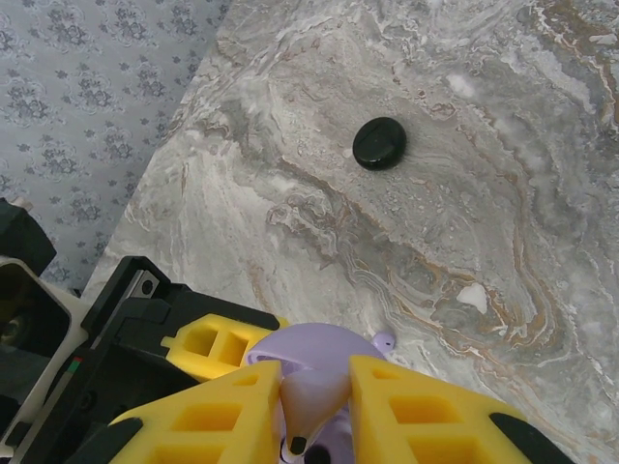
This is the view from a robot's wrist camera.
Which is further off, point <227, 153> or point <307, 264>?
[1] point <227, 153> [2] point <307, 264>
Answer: 1
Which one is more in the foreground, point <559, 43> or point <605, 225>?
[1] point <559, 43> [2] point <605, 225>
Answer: 2
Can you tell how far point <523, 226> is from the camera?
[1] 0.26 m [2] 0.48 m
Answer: 1
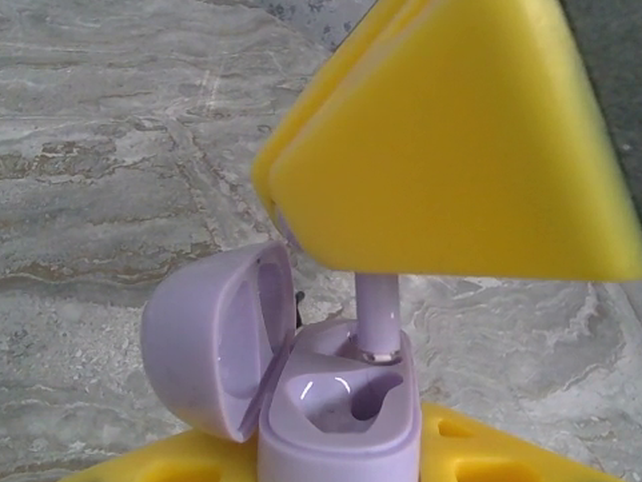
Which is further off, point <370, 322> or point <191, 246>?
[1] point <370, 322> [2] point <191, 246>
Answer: 2
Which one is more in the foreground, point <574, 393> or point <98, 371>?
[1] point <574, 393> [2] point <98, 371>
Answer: 2
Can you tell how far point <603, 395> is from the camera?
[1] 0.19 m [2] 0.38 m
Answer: 2
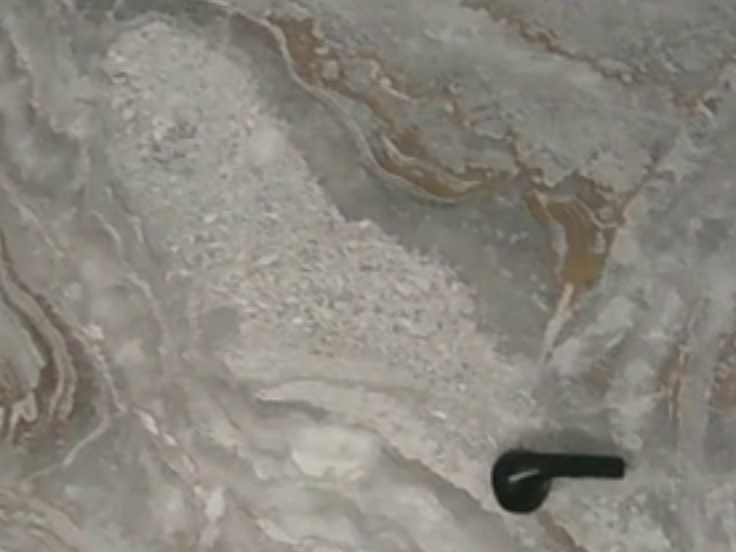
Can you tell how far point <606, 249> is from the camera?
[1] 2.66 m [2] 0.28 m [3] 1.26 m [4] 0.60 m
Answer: 2
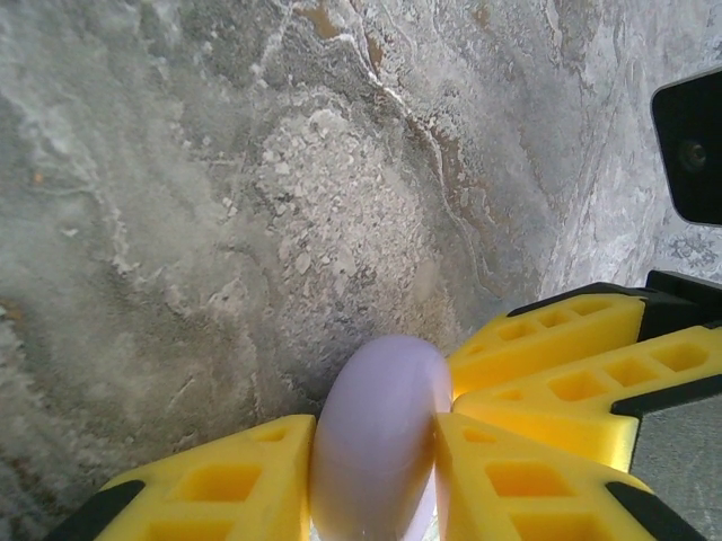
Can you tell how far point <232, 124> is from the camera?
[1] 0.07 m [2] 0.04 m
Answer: 1
